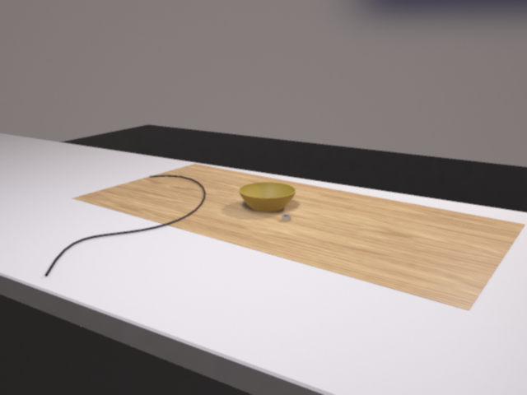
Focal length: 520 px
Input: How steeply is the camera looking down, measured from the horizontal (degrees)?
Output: 17
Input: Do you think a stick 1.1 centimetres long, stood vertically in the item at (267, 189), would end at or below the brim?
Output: Yes.
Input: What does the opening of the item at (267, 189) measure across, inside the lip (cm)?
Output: 8.5
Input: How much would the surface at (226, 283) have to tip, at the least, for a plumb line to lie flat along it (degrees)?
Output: 90
